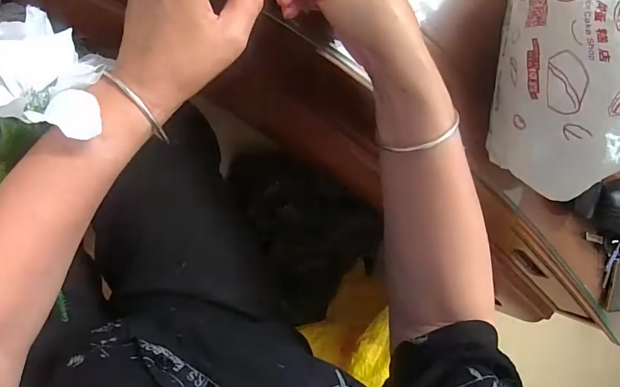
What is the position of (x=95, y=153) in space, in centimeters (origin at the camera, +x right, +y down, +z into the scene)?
(-12.3, -2.5, 23.4)

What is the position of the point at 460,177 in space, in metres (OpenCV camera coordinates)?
(0.104, -0.012, 0.289)

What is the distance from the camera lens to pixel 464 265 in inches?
11.81

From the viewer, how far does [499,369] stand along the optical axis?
0.278 metres

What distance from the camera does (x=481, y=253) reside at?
305 mm

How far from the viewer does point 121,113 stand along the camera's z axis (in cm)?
23.8

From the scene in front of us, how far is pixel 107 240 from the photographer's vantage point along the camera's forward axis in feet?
1.170

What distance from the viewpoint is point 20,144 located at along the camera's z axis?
0.234m

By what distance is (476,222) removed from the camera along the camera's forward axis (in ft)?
0.980

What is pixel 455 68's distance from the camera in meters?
0.383

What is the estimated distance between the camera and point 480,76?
389 millimetres

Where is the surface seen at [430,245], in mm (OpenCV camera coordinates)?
(87, 34, 305)
